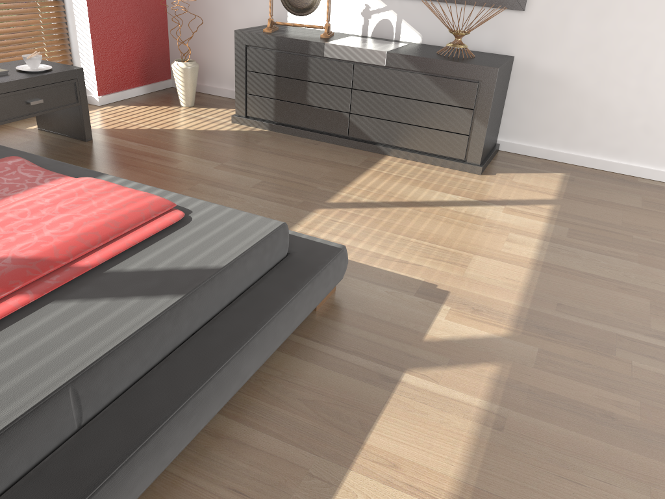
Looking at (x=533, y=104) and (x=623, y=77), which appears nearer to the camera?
(x=623, y=77)

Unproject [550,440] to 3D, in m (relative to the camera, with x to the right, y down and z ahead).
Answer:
(0.59, 0.52, 1.55)

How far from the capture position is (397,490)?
1377 millimetres

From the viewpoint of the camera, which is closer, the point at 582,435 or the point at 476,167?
the point at 582,435

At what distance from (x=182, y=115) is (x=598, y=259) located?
2870 millimetres

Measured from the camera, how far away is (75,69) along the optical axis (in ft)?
10.6

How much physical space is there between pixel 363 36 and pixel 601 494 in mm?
3217

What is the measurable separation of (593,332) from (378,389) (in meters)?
0.86

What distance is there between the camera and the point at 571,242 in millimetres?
2659

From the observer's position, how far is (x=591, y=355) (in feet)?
6.25

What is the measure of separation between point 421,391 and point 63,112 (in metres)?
2.81

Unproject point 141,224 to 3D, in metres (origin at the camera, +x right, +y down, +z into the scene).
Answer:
(-0.59, -0.08, 1.78)

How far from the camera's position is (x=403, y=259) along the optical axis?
2401 millimetres

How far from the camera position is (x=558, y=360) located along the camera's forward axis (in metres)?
1.87

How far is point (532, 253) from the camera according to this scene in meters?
2.53

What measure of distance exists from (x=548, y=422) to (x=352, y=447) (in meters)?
0.57

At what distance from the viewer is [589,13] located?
332 centimetres

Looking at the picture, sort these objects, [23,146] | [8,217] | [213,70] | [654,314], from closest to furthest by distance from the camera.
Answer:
[8,217] → [654,314] → [23,146] → [213,70]

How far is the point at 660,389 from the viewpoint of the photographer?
177cm

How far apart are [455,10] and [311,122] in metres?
1.14

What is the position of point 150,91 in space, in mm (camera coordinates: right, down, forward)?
(-1442, -1247, 4559)

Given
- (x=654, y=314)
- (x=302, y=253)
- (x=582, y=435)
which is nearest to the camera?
(x=582, y=435)

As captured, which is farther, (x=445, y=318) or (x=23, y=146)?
(x=23, y=146)
